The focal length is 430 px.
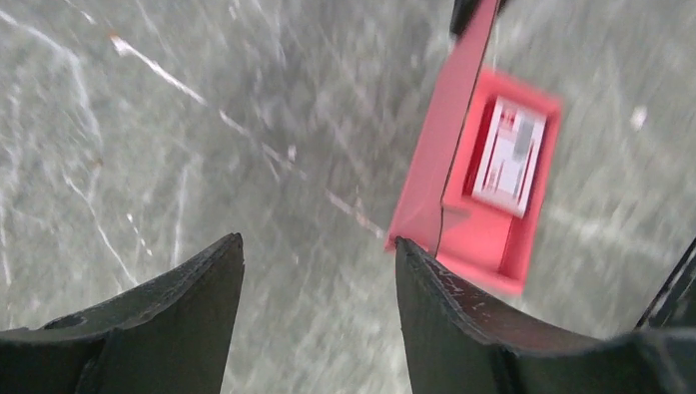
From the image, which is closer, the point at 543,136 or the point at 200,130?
the point at 543,136

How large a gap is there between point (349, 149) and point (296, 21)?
109 millimetres

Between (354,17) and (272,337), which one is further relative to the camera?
(354,17)

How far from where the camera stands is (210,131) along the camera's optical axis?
1.040ft

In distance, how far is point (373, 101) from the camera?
31.4cm

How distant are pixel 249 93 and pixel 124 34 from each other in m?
0.12

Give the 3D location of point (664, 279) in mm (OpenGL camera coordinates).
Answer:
(209, -55, -288)

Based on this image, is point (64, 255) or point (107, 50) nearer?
point (64, 255)

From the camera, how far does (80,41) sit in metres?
0.33

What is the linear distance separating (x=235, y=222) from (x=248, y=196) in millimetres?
21

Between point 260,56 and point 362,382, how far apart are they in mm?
245

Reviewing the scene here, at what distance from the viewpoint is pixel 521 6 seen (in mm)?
318

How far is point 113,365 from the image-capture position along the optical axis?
0.199ft

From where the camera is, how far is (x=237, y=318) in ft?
0.98

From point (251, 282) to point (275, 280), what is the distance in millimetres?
17

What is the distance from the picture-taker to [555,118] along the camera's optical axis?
0.950 feet

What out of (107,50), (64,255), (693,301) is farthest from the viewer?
(107,50)

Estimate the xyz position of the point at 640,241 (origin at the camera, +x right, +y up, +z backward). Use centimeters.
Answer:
(19.6, -3.0, -29.2)

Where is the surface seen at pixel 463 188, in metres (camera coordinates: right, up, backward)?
(0.074, 0.006, -0.280)

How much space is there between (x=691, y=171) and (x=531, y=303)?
0.14m

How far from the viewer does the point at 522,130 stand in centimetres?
28.3

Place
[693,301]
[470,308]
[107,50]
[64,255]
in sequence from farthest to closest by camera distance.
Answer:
1. [107,50]
2. [64,255]
3. [693,301]
4. [470,308]

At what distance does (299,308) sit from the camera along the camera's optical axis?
29.7 cm
